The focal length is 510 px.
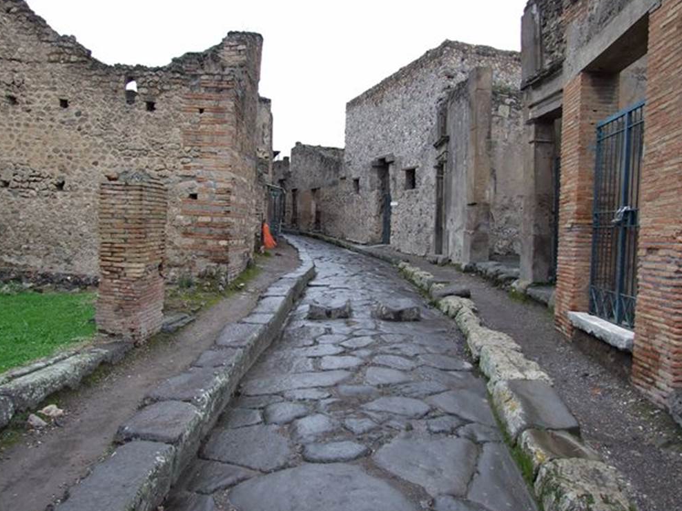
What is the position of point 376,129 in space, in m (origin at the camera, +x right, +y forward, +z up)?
(1.41, 20.29, 4.97)

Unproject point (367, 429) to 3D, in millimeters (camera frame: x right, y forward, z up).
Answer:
(174, 3349, -1139)

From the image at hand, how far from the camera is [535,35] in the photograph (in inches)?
320

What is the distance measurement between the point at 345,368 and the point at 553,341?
2449mm

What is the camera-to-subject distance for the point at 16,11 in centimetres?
808

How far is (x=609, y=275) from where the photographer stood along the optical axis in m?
5.36

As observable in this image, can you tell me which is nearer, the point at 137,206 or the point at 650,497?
the point at 650,497

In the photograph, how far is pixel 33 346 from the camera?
4372 mm

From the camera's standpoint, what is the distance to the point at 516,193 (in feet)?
40.8

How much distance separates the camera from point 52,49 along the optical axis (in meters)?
8.14

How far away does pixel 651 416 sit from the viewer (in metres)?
3.48

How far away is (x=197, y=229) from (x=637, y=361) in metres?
6.29

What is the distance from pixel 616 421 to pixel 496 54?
1514 centimetres

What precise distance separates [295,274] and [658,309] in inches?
260

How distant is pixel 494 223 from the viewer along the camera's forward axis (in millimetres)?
12512

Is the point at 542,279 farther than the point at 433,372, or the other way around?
the point at 542,279

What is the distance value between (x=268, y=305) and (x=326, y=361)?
181 centimetres

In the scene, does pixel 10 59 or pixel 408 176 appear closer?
pixel 10 59

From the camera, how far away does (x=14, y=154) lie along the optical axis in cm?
829

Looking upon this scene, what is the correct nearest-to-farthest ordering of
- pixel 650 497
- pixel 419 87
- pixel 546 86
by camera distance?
1. pixel 650 497
2. pixel 546 86
3. pixel 419 87

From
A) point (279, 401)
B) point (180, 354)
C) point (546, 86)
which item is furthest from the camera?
point (546, 86)

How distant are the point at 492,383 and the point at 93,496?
9.38 feet

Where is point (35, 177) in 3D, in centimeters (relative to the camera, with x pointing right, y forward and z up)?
(-492, 832, 126)
